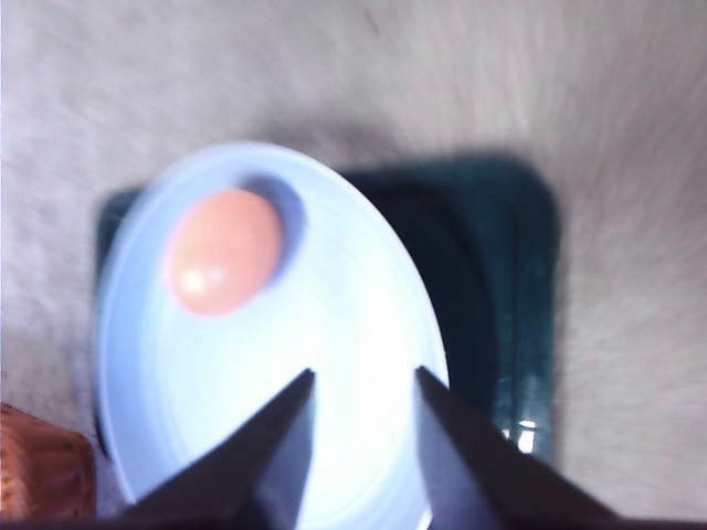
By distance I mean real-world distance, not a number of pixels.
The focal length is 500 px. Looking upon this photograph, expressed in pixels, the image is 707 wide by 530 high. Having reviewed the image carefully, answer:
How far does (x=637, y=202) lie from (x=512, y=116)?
5.1 centimetres

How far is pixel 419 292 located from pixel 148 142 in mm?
194

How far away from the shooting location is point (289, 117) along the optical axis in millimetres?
230

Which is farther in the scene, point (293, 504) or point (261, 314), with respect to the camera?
point (261, 314)

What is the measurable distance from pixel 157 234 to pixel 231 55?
0.096 m

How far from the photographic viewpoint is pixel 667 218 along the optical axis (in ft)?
0.514

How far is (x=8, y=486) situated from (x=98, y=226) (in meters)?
0.145

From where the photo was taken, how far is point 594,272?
167mm

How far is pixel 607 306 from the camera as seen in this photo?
166 millimetres

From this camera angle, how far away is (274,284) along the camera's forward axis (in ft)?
0.750

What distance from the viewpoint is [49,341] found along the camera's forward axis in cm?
33.8

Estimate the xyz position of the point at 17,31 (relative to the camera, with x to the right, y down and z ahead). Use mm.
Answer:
(-247, -166, 354)

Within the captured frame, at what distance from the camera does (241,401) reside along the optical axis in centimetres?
24.2

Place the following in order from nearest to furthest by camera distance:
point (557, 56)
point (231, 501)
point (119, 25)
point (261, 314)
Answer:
point (231, 501) < point (557, 56) < point (261, 314) < point (119, 25)

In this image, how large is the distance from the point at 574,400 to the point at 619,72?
0.359ft

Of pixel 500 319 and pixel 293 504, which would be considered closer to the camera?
pixel 293 504

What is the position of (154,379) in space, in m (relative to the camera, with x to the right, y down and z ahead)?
(-0.111, 0.061, 0.267)

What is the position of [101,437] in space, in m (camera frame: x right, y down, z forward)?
(-0.159, 0.106, 0.305)

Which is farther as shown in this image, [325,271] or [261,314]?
[261,314]

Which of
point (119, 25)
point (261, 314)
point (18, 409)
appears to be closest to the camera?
point (261, 314)

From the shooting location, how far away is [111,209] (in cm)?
29.7

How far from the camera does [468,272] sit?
0.185 meters

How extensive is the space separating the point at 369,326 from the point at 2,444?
212 mm
